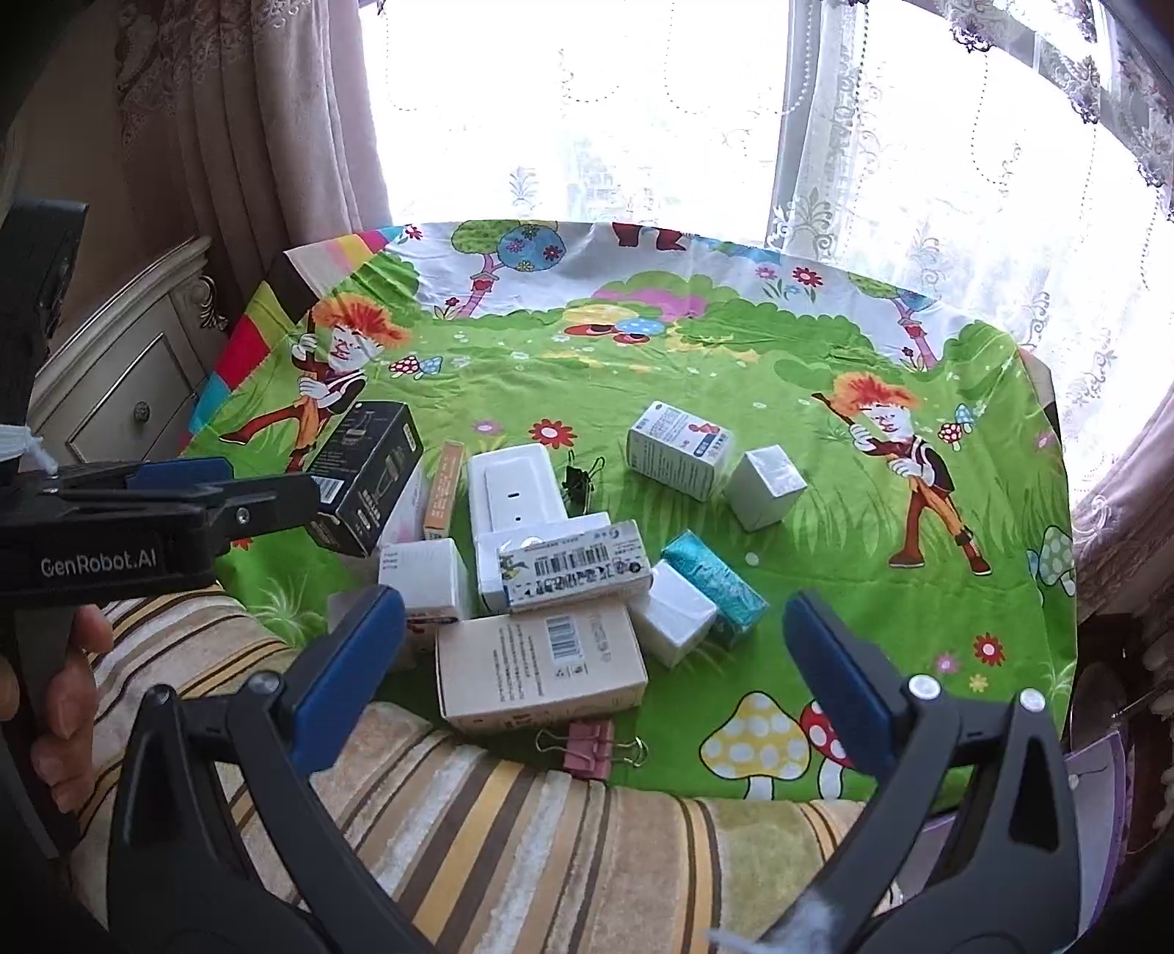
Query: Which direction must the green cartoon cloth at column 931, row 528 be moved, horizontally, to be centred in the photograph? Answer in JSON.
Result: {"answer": "left"}
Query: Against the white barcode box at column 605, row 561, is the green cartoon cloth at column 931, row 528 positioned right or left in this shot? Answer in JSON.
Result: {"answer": "right"}
